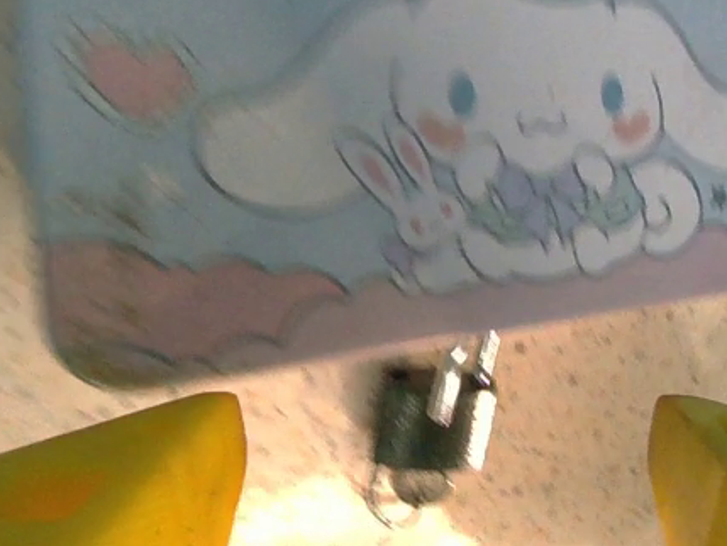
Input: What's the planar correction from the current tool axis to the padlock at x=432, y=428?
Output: 0.3 cm to the left / 7.2 cm down.
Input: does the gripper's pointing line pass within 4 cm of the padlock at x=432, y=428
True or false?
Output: False.
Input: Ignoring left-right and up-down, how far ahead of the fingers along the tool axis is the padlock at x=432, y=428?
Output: Roughly 6.8 cm.
